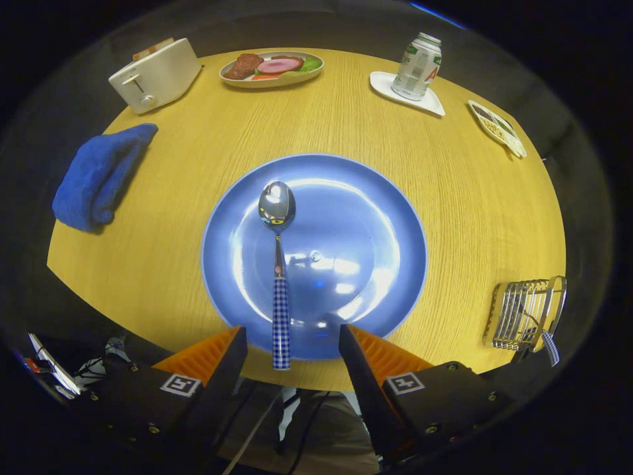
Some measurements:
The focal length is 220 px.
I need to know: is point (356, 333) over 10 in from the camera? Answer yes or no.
no
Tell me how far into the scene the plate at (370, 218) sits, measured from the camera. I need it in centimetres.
Close to 21 cm.
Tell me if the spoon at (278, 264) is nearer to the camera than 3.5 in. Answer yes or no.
no
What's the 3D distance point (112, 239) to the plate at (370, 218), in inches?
Somewhere around 13 in.
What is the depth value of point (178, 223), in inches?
Point (178, 223) sits about 8 in away.
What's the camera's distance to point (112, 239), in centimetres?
Maybe 20 cm.
